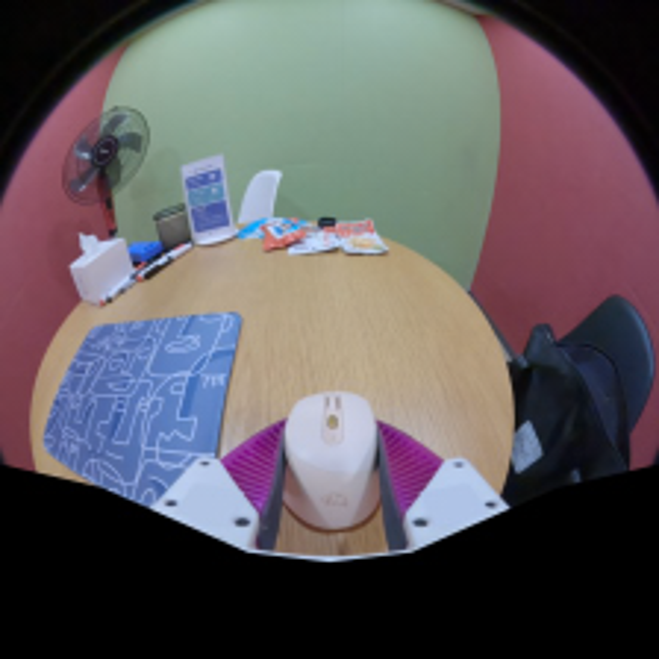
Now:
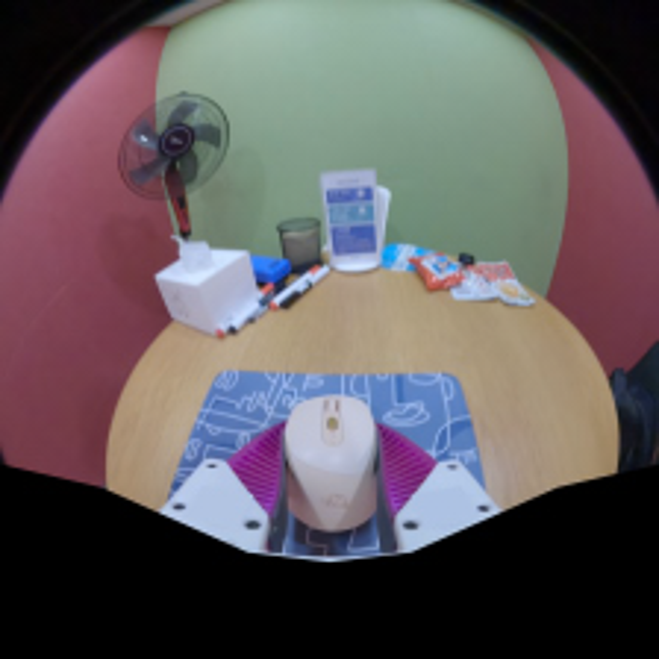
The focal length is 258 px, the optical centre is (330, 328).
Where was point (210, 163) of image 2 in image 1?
[131, 166]
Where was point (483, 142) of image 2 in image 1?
[396, 118]
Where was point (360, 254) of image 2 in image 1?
[216, 228]
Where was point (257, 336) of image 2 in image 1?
[122, 301]
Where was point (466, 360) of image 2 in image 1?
[263, 301]
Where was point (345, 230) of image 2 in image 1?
[202, 210]
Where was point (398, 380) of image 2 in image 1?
[190, 320]
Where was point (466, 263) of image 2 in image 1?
[323, 225]
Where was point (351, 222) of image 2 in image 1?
[206, 202]
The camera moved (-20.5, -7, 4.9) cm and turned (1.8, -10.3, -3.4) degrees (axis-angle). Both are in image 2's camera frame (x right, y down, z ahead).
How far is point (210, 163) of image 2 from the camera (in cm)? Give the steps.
In image 1: (131, 166)
Lens distortion: too large to triangulate
Depth ≈ 74.3 cm
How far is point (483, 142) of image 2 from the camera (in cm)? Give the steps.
In image 1: (396, 118)
Lens distortion: too large to triangulate
Depth ≈ 81.6 cm
